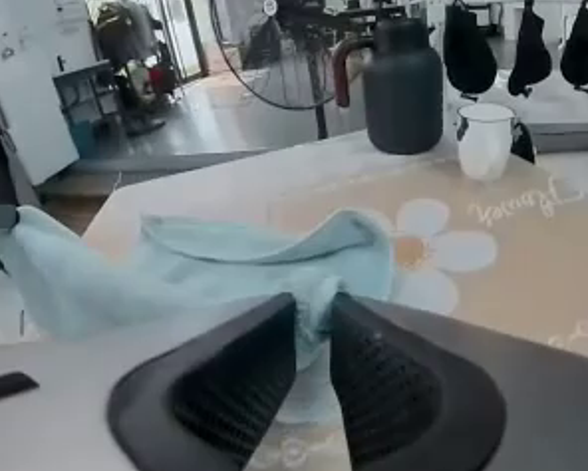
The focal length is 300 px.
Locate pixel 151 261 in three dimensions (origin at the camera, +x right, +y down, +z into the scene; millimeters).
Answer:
(-159, 34, 333)

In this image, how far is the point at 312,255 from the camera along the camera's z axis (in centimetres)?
30.5

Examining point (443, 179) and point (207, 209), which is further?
point (207, 209)

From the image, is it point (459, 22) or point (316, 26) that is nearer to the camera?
point (459, 22)

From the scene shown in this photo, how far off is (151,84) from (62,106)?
1267mm

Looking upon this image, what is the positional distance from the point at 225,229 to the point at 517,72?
2.745 ft

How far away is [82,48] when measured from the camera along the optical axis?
251.1cm

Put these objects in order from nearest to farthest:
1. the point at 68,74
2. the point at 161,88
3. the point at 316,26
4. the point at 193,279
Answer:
the point at 193,279
the point at 316,26
the point at 68,74
the point at 161,88

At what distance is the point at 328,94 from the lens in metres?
1.071

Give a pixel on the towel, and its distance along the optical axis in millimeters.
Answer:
(183, 255), 322 millimeters

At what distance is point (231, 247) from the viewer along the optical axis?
0.339 m

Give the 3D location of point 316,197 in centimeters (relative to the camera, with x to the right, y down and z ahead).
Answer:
(3.3, -5.4, 43.2)

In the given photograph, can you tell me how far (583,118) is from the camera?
65.3cm

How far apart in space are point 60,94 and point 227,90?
2027 millimetres

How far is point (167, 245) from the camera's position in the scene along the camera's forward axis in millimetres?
348

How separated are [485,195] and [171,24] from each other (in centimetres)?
536.2

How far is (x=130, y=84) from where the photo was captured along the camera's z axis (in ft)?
9.710

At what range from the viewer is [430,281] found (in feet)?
0.920
